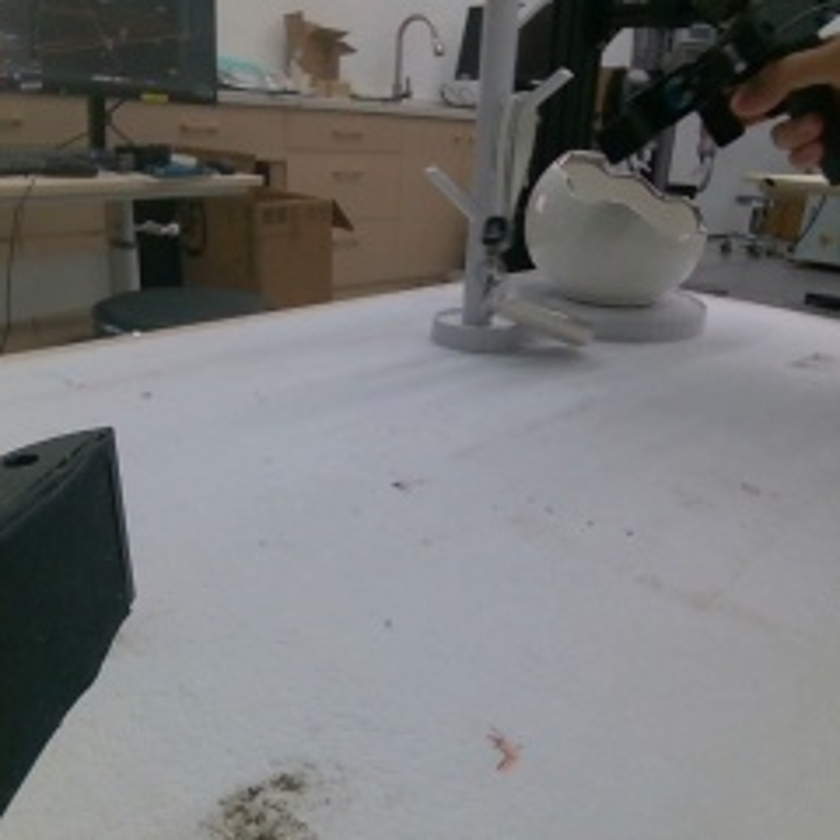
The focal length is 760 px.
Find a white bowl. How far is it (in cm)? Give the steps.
Pixel: (617, 236)
Edge pixels: (577, 299), (640, 178)
Span in pixels = √((640 - 577)² + (299 - 178)²) = 136 px
True span ≈ 10.1 cm
Depth = focal length · true span / span in pixels = 760 · 10.1 / 136 = 56.4 cm
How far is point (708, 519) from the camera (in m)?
0.290
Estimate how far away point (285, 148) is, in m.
2.768
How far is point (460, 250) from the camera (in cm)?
357.4
